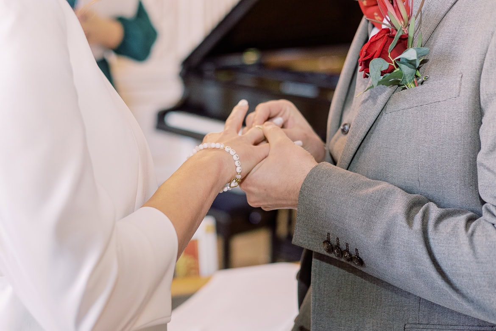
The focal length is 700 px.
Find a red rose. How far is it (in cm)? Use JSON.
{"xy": [381, 49], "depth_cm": 82.3}
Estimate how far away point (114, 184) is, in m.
0.705
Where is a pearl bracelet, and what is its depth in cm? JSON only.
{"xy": [235, 158], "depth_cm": 87.8}
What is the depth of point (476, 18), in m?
0.782
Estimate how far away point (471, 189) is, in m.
0.777
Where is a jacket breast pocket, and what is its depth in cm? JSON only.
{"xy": [427, 94], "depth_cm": 80.4}
